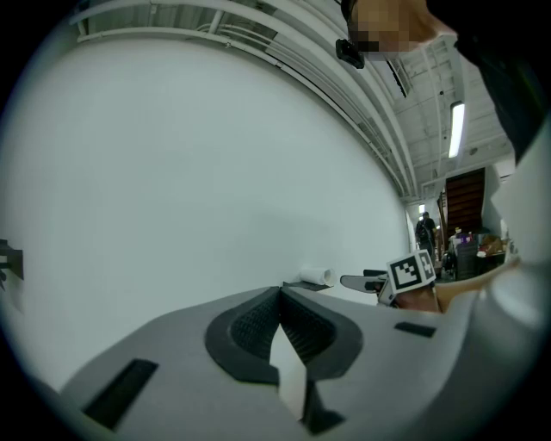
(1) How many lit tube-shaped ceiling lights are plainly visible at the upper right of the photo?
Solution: There is one lit tube-shaped ceiling light plainly visible.
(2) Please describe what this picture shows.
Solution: A fisheye view shows a dark gripper in front of a large white wall, with a device bearing black-and-white square markers to the right and an industrial-style ceiling with pipes above.
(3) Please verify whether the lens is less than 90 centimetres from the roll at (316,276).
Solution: Yes.
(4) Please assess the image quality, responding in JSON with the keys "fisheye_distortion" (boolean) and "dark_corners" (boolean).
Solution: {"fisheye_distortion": true, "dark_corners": true}
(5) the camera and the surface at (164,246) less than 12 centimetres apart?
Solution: No.
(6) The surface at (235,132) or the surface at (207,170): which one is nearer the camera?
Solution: The surface at (207,170).
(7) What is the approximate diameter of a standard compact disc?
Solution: A standard compact disc is approximately 12 centimetres in diameter.
